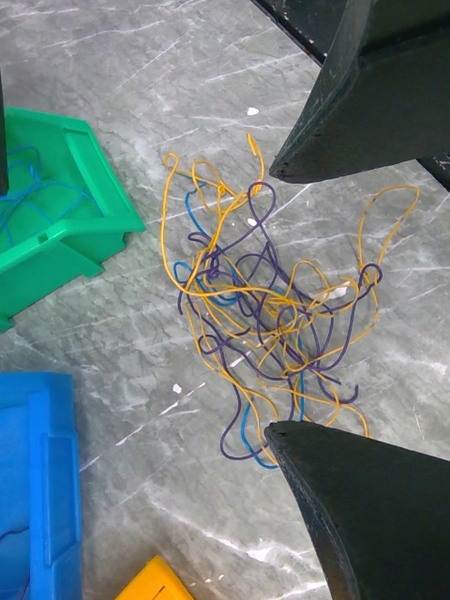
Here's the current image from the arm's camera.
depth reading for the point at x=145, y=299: 32.6 cm.
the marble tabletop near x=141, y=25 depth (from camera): 39.9 cm.
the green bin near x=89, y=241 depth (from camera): 29.6 cm.
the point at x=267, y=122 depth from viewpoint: 34.6 cm.
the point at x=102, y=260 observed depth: 33.5 cm.
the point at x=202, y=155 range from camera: 34.9 cm.
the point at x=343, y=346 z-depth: 29.0 cm.
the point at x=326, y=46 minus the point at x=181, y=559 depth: 7.8 cm.
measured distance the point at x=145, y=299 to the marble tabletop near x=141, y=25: 28.8 cm.
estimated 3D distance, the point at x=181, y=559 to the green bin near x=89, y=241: 22.9 cm.
